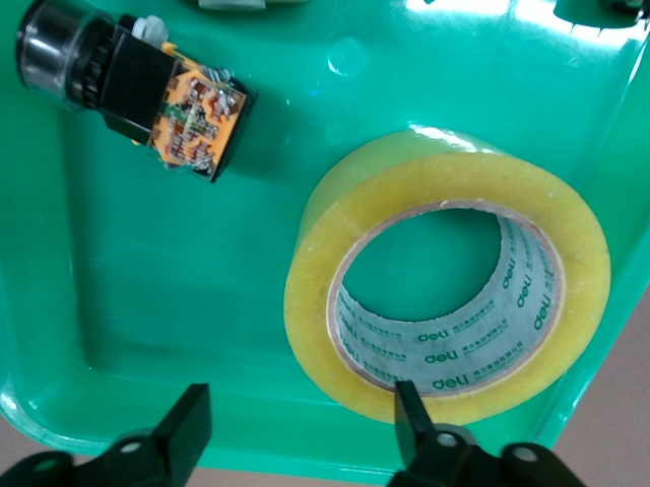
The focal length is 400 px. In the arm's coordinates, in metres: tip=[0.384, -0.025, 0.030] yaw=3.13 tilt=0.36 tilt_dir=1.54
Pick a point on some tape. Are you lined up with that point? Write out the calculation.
Tape: at (335, 234)
Where the gripper would land: (307, 339)
Gap right in the picture ≈ 0.013 m
Gap up in the picture ≈ 0.078 m
Picture right, in the arm's axes = (cos(yaw), sin(yaw)) = (cos(3.13), sin(3.13)) = (-1.000, 0.012)
Picture up, in the arm's axes = (-sin(yaw), cos(yaw)) = (-0.012, -1.000)
Move = gap right × picture right + gap up × picture up = 0.013 × (-1.000, 0.012) + 0.078 × (-0.012, -1.000) = (-0.014, -0.078) m
Target = tip + move = (0.384, -0.025) + (-0.014, -0.078) = (0.370, -0.103) m
Distance to move = √((-0.014)² + (-0.078)²) = 0.079 m
Lined up (within 0.02 m)? 0.079 ≥ 0.02, so no
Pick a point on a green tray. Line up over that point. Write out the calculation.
Green tray: at (153, 284)
Where the gripper would land: (307, 339)
Gap right in the picture ≈ -0.071 m
Gap up in the picture ≈ 0.034 m
Picture right, in the arm's axes = (cos(yaw), sin(yaw)) = (cos(3.13), sin(3.13)) = (-1.000, 0.012)
Picture up, in the arm's axes = (-sin(yaw), cos(yaw)) = (-0.012, -1.000)
Move = gap right × picture right + gap up × picture up = -0.071 × (-1.000, 0.012) + 0.034 × (-0.012, -1.000) = (0.071, -0.035) m
Target = tip + move = (0.384, -0.025) + (0.071, -0.035) = (0.455, -0.060) m
Distance to move = √(0.071² + (-0.035)²) = 0.079 m
Lined up before moving (within 0.02 m)? 0.079 ≥ 0.02, so no
